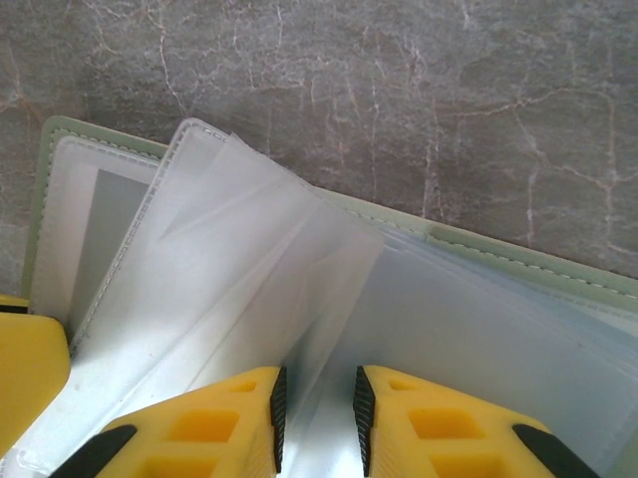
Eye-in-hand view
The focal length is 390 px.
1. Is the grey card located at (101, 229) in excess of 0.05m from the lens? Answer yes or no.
Yes
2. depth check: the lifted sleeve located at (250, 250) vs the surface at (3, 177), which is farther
The surface at (3, 177)
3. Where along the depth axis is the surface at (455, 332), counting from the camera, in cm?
About 8cm
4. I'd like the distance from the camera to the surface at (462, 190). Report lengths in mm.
About 84mm
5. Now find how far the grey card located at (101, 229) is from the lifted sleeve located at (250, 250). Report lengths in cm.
About 4cm
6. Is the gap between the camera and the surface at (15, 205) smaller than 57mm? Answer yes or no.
No
